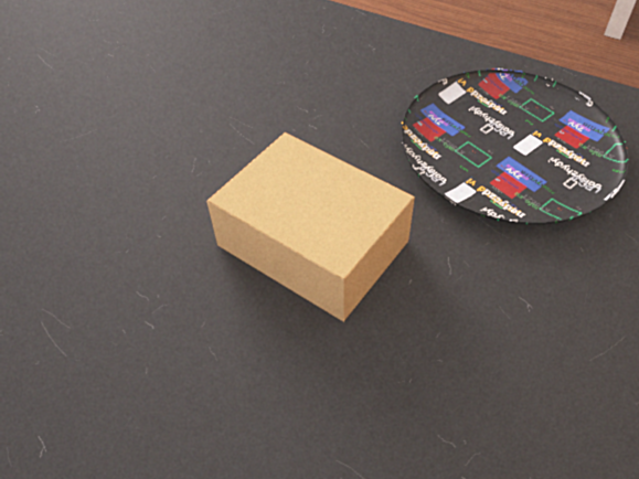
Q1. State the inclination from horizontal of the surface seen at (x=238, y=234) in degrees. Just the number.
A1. 90

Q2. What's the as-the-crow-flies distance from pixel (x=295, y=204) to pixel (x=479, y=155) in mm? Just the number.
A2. 208

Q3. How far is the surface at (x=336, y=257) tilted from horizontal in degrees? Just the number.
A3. 0

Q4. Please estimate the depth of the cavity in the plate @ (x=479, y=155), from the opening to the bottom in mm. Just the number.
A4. 14

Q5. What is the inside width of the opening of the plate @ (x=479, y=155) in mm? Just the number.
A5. 210

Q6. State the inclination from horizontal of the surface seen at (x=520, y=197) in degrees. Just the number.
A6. 0

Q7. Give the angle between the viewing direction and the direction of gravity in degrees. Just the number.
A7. 39

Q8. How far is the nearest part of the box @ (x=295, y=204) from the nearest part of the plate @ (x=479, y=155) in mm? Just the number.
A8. 50

